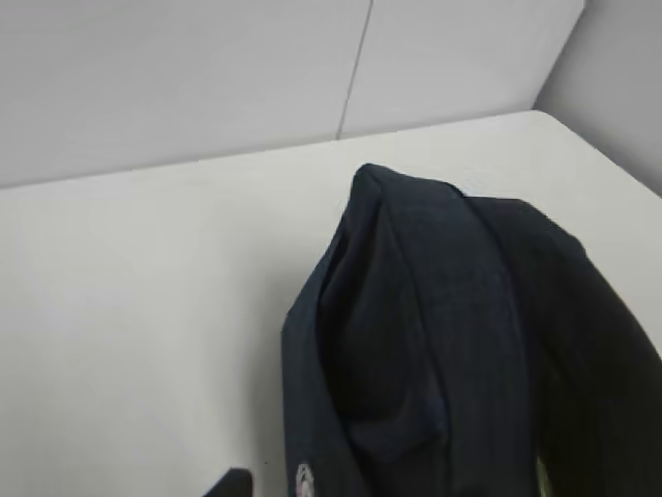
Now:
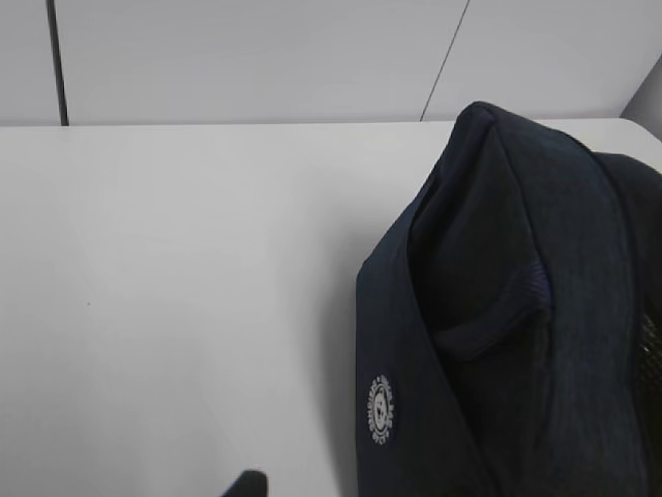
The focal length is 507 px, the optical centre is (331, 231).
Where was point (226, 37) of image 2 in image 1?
[116, 87]
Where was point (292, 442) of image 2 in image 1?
out of view
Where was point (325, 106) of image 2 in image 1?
[237, 137]
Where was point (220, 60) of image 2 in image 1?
[115, 109]
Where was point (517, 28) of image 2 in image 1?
[422, 39]
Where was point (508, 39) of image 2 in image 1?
[414, 51]
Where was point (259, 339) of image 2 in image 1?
[183, 414]
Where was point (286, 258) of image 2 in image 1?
[206, 317]
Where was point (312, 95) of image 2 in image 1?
[222, 129]
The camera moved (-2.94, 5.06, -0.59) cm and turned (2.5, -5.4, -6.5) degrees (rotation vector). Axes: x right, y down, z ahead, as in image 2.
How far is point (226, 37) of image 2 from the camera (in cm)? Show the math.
Match in image 1: (116, 87)
Lens distortion: small
Corrected for the turn = (116, 87) rotated by (-2.5, 5.4, 6.5) degrees = (188, 95)
Disparity in y = 95 - 37 = 58 px
Pixels from centre = 95 - 231 = -136 px
Depth = (focal length * move down - pixels from centre * move ahead) / disparity = (507 * 5.06 - (-136) * (-0.59)) / 58 = (2565.42 - 80.24) / 58 = 2485.18 / 58 = 42.8 cm
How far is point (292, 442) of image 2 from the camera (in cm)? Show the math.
Match in image 1: out of view, so can't triangulate
Depth ≈ 29.7 cm
